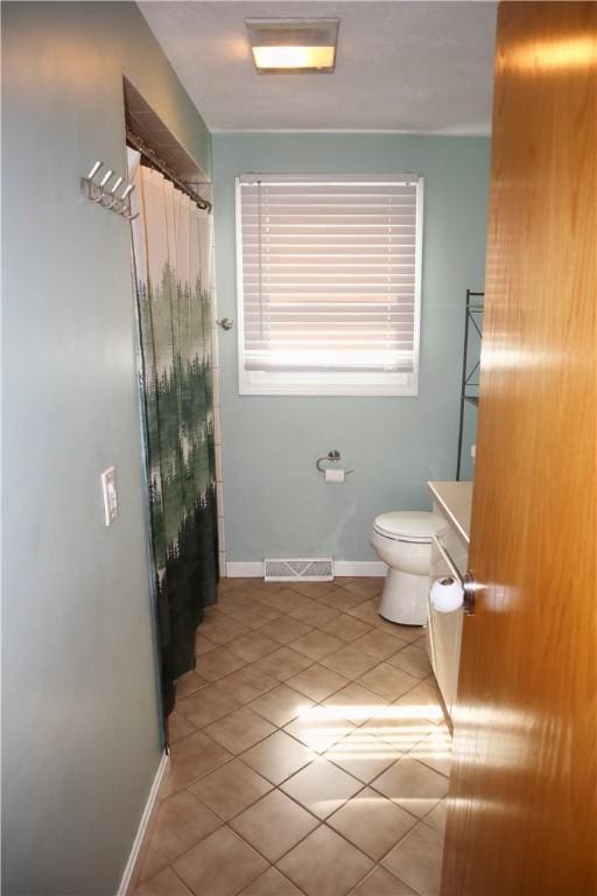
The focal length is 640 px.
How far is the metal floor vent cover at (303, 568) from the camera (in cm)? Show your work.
Edges: (263, 570), (334, 570)
True size ≈ 40.2 cm
Apparent size = 334 − 263 = 71 px
Distance from the camera = focal length × true size / apparent size = 640 × 40.2 / 71 = 362.4 cm
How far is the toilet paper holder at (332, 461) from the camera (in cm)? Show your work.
Edges: (316, 469), (353, 469)
True size ≈ 20.4 cm
Apparent size = 353 − 316 = 37 px
Distance from the camera = focal length × true size / apparent size = 640 × 20.4 / 37 = 352.9 cm
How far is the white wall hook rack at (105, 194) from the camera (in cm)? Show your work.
Edges: (81, 178), (136, 215)
True size ≈ 15.6 cm
Apparent size = √((136 − 81)² + (215 − 178)²) = 66 px
Distance from the camera = focal length × true size / apparent size = 640 × 15.6 / 66 = 151.3 cm
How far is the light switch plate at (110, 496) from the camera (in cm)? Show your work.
Edges: (107, 468), (111, 524)
True size ≈ 13.3 cm
Apparent size = √((111 − 107)² + (524 − 468)²) = 56 px
Distance from the camera = focal length × true size / apparent size = 640 × 13.3 / 56 = 152.0 cm
